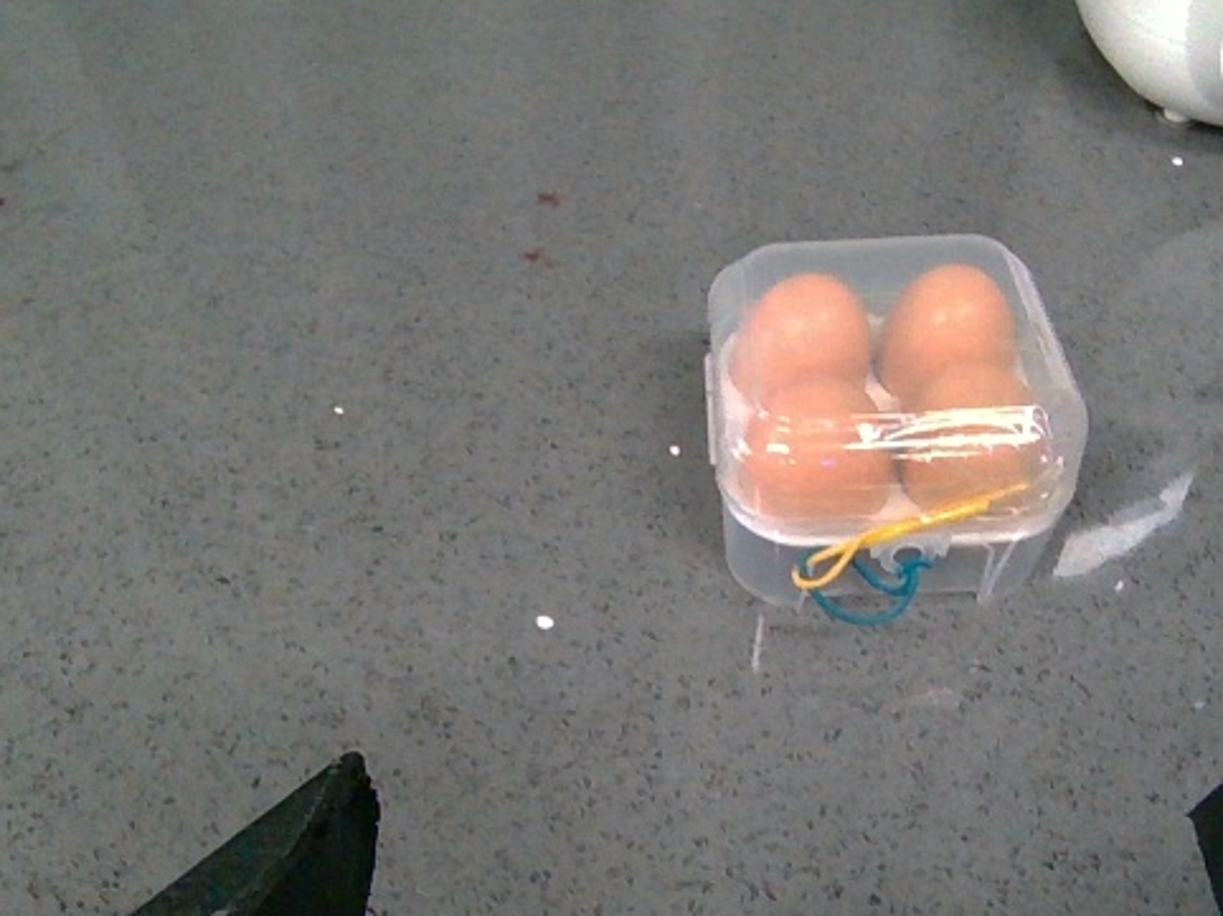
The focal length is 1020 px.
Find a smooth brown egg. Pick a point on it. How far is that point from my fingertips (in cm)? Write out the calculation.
Where the fingertips would meet: at (784, 794), depth ≈ 10.2 cm
Smooth brown egg: at (947, 323), depth ≈ 28.9 cm
Ahead = object depth - fingertip depth = 28.9 - 10.2 = 18.7 cm
Right of the fingertips ≈ 6.3 cm
Down from the fingertips ≈ -9.5 cm
Straight-line distance = sqrt(ahead^2 + right^2 + down^2) = sqrt(18.7^2 + 6.3^2 + (-9.5)^2) = 21.9 cm
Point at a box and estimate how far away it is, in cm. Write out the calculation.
Location: (896, 407)
Opposite edges: (709, 421), (1085, 416)
Apparent span = sqrt((1085 - 709)^2 + (421 - 416)^2) = 376 px
Actual span ≈ 9.8 cm
Distance = focal length * actual span / apparent span = 1020 * 9.8 / 376 = 26.6 cm
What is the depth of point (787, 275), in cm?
29.9
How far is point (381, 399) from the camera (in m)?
0.358
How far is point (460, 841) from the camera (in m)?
0.252
